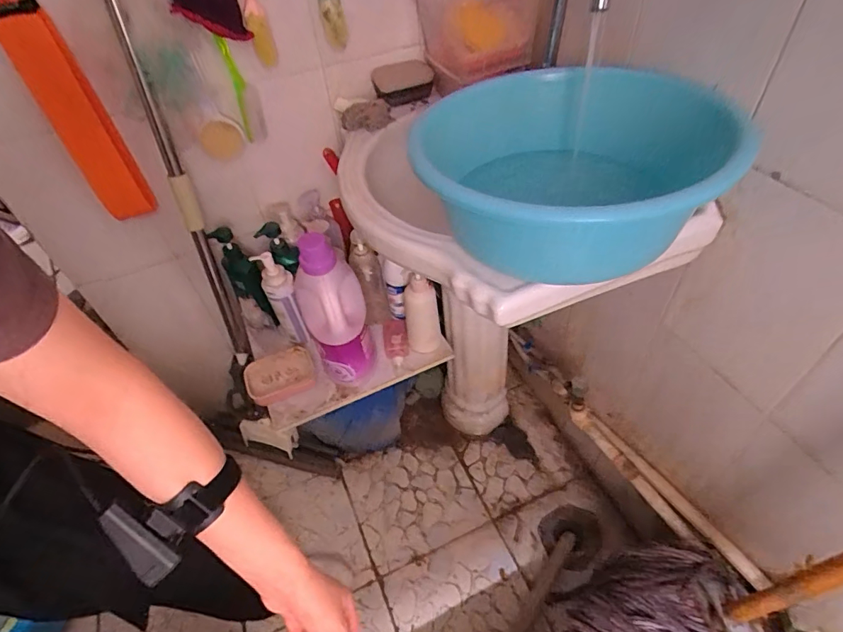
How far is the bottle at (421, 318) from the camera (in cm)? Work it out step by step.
Edge pixels: (415, 273), (427, 353)
Real span ≈ 16.0 cm
Span in pixels = √((427 - 415)² + (353 - 273)²) = 81 px
Focal length ≈ 460 px
Depth = focal length · real span / span in pixels = 460 · 16.0 / 81 = 90.9 cm
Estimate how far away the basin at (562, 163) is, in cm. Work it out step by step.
Edge pixels: (408, 151), (758, 151)
Real span ≈ 41.9 cm
Span in pixels = 758 - 408 = 350 px
Depth = focal length · real span / span in pixels = 460 · 41.9 / 350 = 55.1 cm
